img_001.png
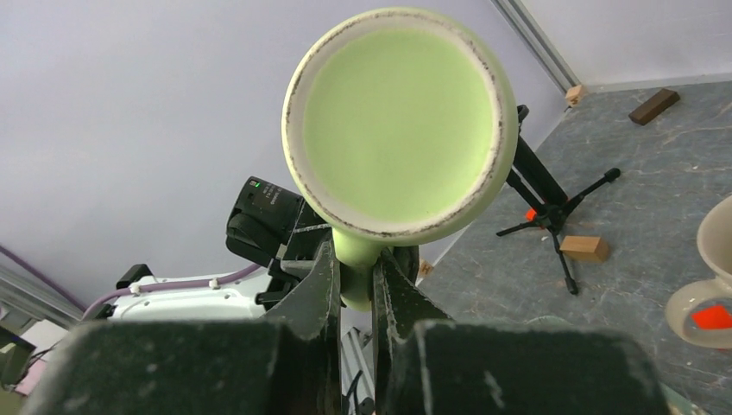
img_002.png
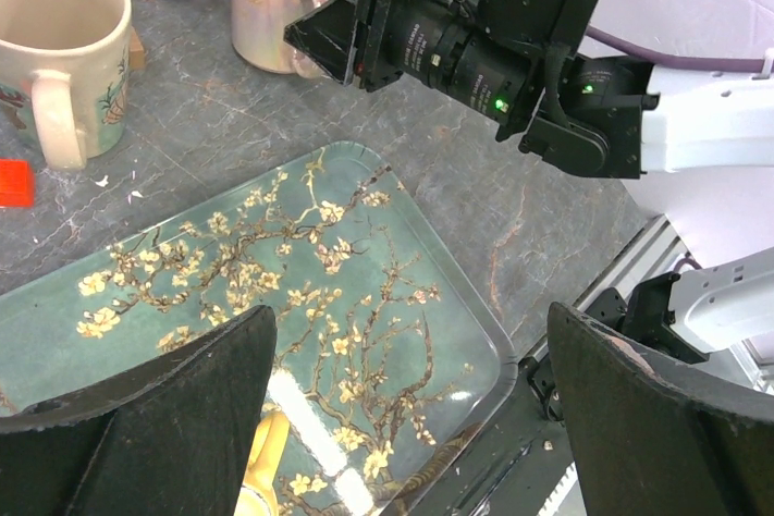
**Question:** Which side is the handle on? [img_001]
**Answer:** right

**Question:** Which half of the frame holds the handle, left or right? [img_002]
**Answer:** left

